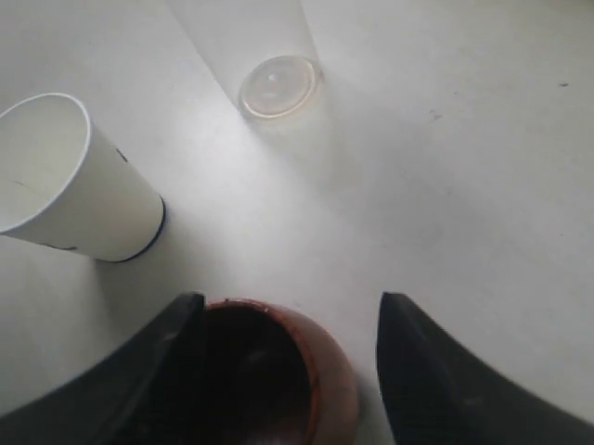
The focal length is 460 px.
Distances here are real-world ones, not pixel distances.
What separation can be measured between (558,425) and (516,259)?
16.6 centimetres

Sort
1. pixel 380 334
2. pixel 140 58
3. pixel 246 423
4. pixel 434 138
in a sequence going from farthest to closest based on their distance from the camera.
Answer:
1. pixel 140 58
2. pixel 434 138
3. pixel 246 423
4. pixel 380 334

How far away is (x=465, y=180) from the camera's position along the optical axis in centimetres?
23.9

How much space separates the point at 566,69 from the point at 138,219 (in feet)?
0.814

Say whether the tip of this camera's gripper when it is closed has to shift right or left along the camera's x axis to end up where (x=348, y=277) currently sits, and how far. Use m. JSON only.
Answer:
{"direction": "right", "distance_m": 0.028}

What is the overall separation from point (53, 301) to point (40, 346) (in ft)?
0.085

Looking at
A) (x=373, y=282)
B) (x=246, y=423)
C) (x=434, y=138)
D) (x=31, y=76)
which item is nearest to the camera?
(x=246, y=423)

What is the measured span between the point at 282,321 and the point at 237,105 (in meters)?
0.171

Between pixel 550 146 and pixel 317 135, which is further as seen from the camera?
pixel 317 135

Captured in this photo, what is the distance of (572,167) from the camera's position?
0.745ft

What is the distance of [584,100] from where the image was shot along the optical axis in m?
0.240

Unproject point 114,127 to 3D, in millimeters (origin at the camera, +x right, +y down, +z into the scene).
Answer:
(-128, -54, 327)

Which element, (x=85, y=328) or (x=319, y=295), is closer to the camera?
(x=319, y=295)

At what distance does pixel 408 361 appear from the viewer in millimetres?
95

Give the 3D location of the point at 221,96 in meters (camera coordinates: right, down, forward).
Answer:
(-0.050, -0.072, 0.311)

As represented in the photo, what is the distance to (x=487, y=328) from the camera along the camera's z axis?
8.14 inches

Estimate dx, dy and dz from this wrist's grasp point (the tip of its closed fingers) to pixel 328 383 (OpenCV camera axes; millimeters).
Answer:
(11, 27, 30)

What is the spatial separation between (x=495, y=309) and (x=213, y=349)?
12.7 cm

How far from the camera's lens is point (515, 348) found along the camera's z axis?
7.90 inches

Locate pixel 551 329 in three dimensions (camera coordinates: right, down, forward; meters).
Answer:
(0.111, 0.055, 0.200)

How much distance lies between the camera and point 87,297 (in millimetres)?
272

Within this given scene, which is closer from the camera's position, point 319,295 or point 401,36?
point 319,295

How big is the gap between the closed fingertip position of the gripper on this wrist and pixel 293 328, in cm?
3.4

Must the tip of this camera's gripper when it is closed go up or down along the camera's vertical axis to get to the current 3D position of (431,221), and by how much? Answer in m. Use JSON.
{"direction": "up", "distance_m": 0.023}

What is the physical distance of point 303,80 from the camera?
0.922 feet

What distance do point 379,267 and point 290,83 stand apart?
0.123 meters

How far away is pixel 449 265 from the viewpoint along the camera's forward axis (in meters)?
0.223
